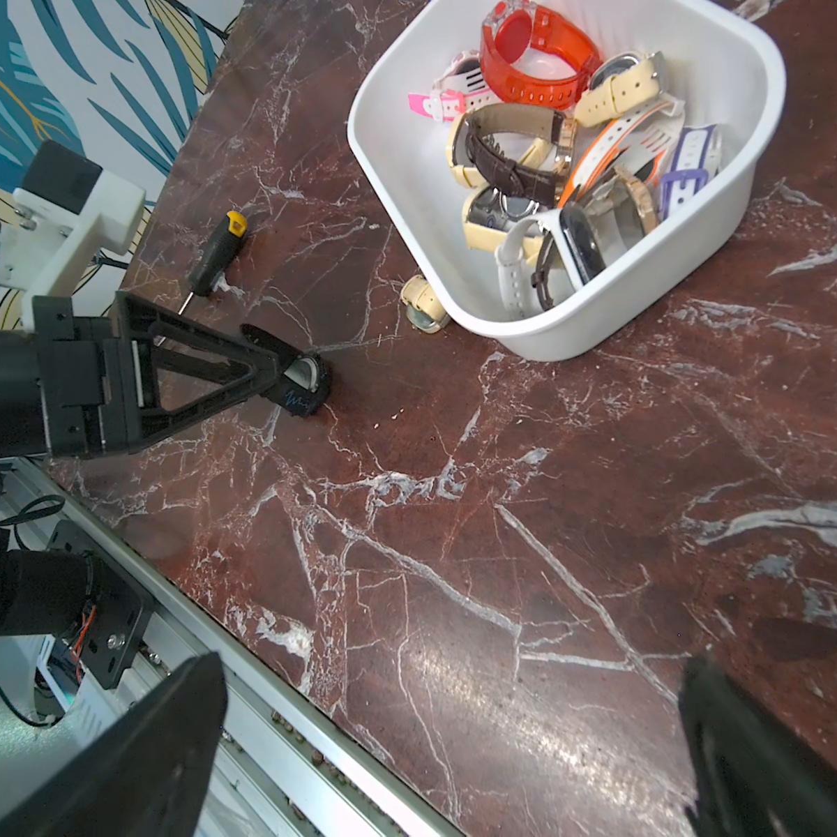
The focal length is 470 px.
(1) Work out how far the beige watch at (628, 79) is from the camera's viewpoint. Answer in cm. Round it. Leave out the unit.
Solution: 22
(2) How much distance separates the camera from the brown-strap watch at (531, 120)? Answer in cm. Round it. Leave out the unit.
Solution: 29
(3) Give the straight-line distance between the storage box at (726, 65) and the tool tip. Answer in cm. Round it. Leave out the unit.
Solution: 25
(4) by how far is the beige watch at (628, 79) above or below the gripper axis in the wrist cam image
Answer in cm. Round it.
Solution: 12 up
(5) in the cam frame, jaws up or down toward the brown-strap watch at (531, 120)
Solution: up
(6) Which way is the brown-strap watch at (531, 120), left or right of the gripper jaws?
Solution: right
